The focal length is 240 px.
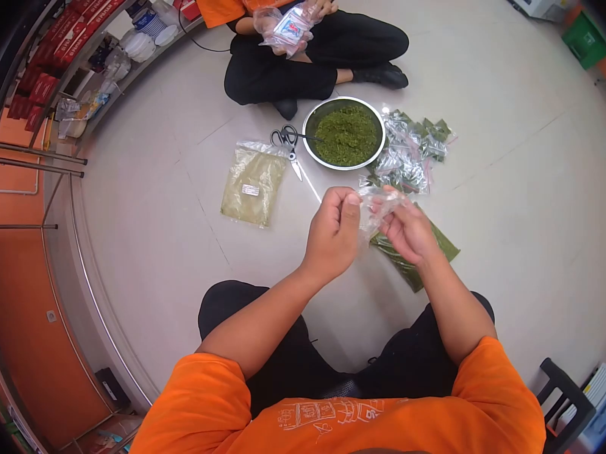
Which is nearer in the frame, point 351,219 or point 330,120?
point 351,219

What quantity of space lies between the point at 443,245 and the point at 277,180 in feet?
1.725

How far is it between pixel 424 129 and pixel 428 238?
0.440 m

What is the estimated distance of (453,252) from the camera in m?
0.574

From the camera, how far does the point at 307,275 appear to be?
0.297m

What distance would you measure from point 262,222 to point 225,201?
0.533 ft

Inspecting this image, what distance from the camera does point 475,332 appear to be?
0.935 ft

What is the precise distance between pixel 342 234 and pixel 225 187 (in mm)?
566

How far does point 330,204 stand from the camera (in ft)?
0.984

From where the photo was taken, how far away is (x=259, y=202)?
696 millimetres

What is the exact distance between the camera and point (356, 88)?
0.677 metres

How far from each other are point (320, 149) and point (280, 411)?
645 millimetres

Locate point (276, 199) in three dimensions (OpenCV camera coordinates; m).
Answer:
(-0.083, -0.086, 0.713)

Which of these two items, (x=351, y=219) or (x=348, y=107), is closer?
(x=351, y=219)

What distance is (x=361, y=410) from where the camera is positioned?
0.243 m

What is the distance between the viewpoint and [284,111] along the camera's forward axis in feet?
2.130

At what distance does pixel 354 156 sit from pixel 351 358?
624 mm

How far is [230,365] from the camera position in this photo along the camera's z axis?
0.920 feet

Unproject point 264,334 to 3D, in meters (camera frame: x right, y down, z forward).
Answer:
(-0.054, 0.146, 0.293)

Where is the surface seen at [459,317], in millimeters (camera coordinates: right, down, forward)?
(269, 153, 312)
